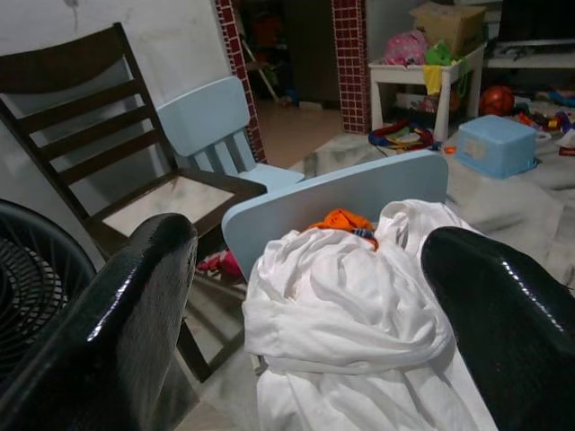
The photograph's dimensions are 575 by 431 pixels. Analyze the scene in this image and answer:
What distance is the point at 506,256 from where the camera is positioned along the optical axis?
0.245 ft

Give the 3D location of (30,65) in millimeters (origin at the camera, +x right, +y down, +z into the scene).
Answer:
(-623, -362, 878)

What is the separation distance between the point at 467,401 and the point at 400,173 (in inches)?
13.68

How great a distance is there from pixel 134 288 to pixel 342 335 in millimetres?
285

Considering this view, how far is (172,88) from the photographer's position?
3.927ft

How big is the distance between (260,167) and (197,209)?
20.19 inches

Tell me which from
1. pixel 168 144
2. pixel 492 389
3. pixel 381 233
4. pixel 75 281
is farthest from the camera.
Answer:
pixel 168 144

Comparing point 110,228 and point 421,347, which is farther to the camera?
point 110,228

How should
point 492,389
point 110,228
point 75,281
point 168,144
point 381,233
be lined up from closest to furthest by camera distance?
point 492,389 → point 75,281 → point 381,233 → point 110,228 → point 168,144

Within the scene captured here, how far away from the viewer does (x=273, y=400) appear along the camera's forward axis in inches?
12.99

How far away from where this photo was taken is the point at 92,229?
0.949 meters

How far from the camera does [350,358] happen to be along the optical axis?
1.015 ft

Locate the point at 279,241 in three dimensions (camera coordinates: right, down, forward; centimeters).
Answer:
(-1.2, 3.3, 45.4)

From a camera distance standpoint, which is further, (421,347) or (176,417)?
(176,417)

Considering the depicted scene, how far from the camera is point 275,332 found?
358mm

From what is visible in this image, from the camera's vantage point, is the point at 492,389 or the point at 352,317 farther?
the point at 352,317

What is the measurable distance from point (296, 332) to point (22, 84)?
93.8 cm

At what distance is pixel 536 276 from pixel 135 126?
119.7 centimetres

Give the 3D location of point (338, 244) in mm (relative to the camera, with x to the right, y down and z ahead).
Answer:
(60, 36, 455)

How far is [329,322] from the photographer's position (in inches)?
13.08

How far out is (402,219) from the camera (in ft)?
1.614

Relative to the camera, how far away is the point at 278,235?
0.553 meters

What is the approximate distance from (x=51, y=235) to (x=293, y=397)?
0.272 metres
